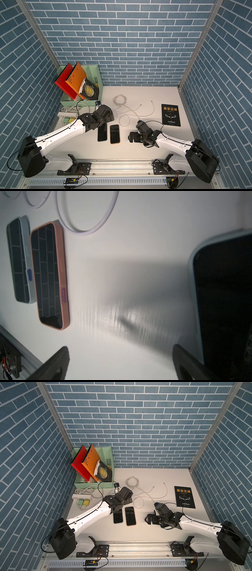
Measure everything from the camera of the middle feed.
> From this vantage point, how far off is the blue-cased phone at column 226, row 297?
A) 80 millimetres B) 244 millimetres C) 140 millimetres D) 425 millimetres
A
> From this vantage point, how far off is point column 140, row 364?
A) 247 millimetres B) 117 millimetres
B
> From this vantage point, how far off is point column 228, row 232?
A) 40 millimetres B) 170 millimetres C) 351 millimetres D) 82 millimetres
D
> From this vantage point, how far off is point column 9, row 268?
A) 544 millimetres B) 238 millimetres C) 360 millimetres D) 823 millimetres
B
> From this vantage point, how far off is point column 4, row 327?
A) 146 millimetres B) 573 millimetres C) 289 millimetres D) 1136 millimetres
C
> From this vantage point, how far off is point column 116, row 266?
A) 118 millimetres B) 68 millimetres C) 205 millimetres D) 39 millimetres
A
